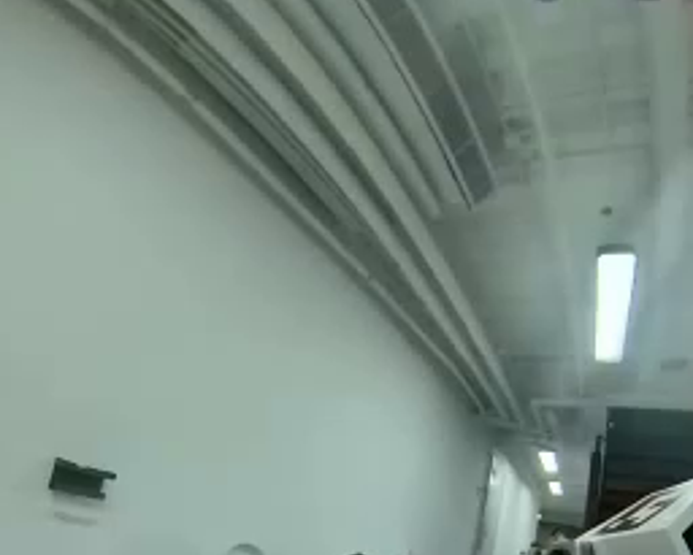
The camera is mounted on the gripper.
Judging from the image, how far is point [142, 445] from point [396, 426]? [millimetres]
~1838 mm
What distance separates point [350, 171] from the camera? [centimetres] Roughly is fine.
~192 cm
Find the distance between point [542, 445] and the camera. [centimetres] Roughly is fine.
~423 cm
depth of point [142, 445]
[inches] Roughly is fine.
~47 in
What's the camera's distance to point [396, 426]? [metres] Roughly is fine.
~2.64 m
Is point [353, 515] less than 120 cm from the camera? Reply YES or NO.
NO
